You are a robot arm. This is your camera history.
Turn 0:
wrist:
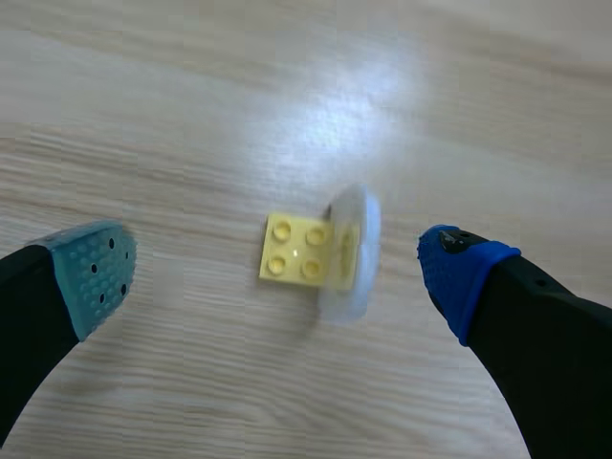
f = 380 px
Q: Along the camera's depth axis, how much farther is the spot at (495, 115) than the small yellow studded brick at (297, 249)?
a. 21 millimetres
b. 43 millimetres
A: b. 43 millimetres
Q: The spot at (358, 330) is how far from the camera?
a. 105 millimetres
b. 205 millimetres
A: b. 205 millimetres
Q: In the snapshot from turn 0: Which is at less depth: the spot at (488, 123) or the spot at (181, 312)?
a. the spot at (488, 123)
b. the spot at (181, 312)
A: b. the spot at (181, 312)
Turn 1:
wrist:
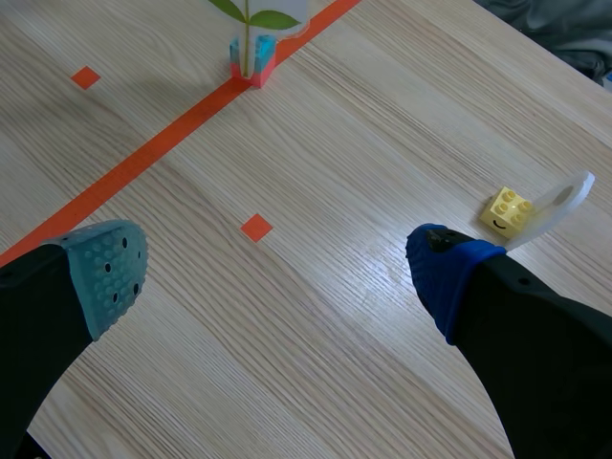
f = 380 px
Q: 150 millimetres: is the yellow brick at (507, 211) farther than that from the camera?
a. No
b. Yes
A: b. Yes
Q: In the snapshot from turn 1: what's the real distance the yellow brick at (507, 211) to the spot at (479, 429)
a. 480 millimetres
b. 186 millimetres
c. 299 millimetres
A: b. 186 millimetres
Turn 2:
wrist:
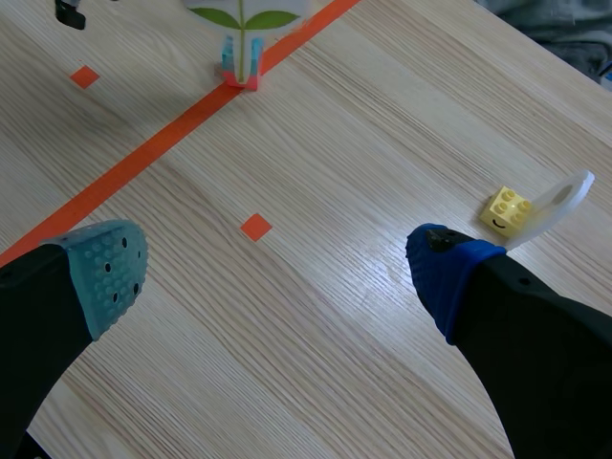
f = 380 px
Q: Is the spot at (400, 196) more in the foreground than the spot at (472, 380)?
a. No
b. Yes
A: a. No
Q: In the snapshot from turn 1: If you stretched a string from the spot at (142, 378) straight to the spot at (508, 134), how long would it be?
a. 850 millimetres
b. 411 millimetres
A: b. 411 millimetres
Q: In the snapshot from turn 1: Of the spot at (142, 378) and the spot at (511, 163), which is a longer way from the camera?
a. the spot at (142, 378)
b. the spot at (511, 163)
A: b. the spot at (511, 163)
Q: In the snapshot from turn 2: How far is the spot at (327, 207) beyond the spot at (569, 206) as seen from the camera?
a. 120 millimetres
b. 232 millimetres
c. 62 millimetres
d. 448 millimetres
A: c. 62 millimetres
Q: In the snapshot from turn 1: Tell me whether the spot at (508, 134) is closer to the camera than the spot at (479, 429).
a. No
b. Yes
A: a. No
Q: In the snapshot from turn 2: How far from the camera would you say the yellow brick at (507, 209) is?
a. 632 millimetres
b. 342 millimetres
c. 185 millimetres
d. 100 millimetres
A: b. 342 millimetres
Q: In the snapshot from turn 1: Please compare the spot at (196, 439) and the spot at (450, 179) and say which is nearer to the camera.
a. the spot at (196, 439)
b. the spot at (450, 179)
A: a. the spot at (196, 439)
